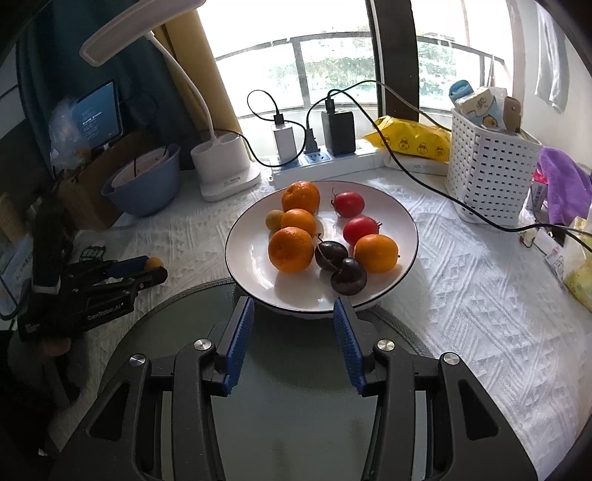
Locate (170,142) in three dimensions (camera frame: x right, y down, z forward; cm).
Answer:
(-26.6, -21.7, 40.9)

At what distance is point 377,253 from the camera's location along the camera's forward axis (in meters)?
0.166

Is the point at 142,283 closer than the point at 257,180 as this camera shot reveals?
Yes

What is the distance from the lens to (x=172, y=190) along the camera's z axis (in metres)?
0.346

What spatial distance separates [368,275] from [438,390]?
122 mm

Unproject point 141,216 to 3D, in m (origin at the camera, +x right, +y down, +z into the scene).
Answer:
(-0.270, -0.046, 0.339)

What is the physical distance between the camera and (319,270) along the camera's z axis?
0.198m

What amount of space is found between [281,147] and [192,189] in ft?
0.614

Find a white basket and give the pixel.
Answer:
(488, 170)

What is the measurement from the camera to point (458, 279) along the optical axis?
6.59 inches

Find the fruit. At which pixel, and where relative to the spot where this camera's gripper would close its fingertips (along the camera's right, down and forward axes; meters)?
[154, 263], offset (-0.162, -0.012, 0.100)

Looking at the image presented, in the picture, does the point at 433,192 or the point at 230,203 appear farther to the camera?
the point at 230,203

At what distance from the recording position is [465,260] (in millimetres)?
178

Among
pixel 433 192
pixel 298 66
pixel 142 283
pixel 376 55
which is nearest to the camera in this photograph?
pixel 142 283

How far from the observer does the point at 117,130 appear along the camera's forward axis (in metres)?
0.355

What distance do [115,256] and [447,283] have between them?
1.432ft

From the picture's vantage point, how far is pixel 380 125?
0.317 m

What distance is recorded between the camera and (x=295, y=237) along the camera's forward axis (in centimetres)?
18.2

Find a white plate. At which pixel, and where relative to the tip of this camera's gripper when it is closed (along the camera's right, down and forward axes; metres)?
(400, 222), offset (0.102, -0.055, 0.072)

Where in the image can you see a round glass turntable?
(296, 389)

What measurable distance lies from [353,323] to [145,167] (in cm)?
45.3
